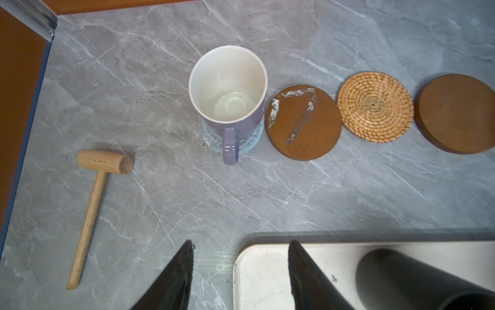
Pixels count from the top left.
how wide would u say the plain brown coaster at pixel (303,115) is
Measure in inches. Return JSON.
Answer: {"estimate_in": 4.3}
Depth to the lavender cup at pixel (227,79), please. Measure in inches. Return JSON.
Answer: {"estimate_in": 9.4}
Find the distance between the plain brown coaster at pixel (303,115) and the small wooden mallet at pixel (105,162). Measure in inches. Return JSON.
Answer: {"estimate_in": 11.6}
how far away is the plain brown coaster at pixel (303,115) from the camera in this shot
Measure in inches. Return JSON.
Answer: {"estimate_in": 10.2}
